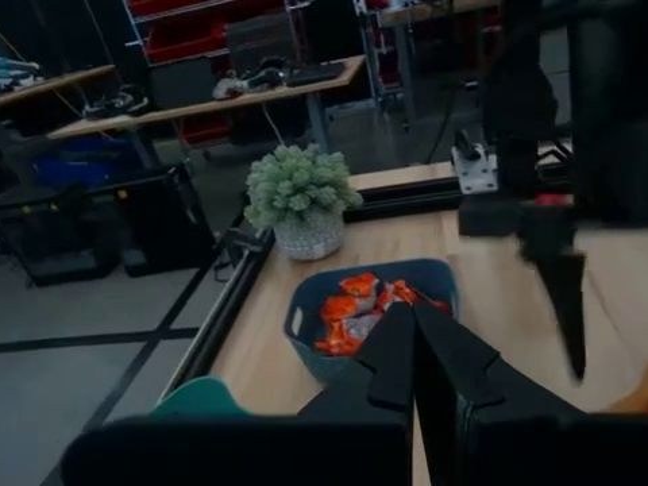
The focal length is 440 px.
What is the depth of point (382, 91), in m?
3.531
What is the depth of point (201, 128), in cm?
351.7
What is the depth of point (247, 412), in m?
0.375
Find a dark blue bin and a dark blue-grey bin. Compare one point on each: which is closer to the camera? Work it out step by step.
Dark blue bin: pixel (89, 159), depth: about 280.8 cm
Dark blue-grey bin: pixel (425, 272), depth: about 43.2 cm
Depths: 43.2 < 280.8
Closer: dark blue-grey bin
